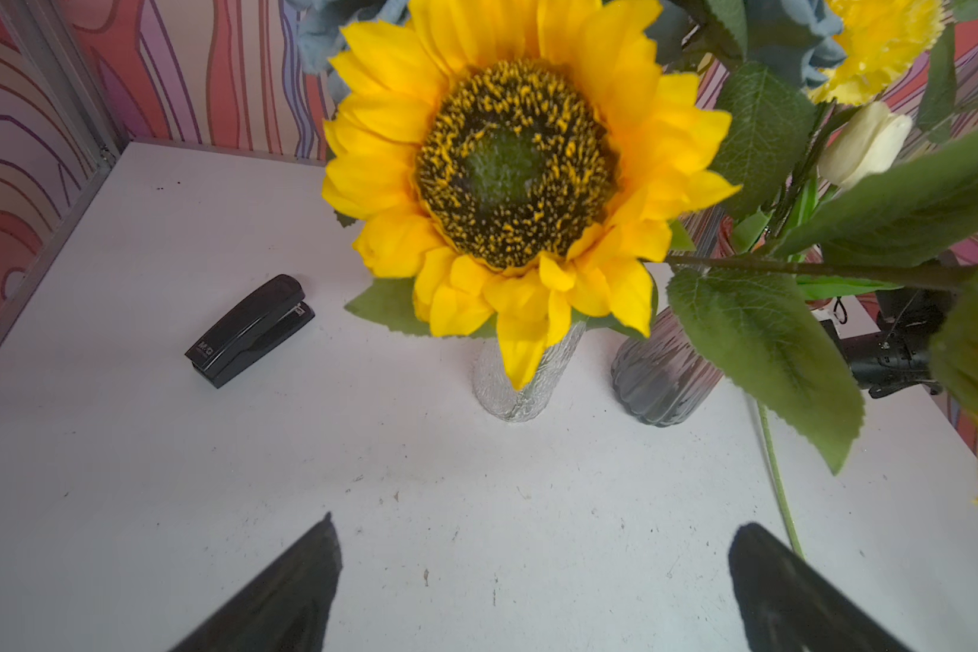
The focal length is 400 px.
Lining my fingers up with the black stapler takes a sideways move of 9.1 in to the left.
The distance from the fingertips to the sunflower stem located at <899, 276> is 5.5 in.
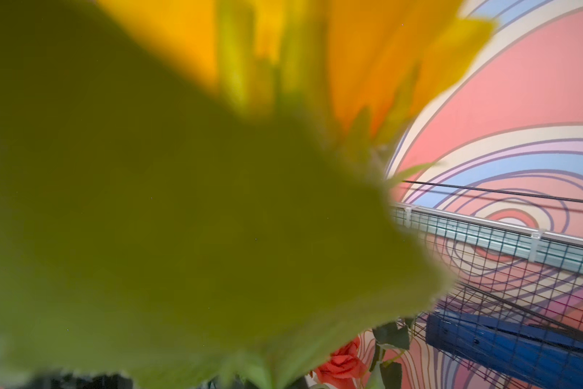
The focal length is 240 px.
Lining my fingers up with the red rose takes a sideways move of 2.7 in to the right.
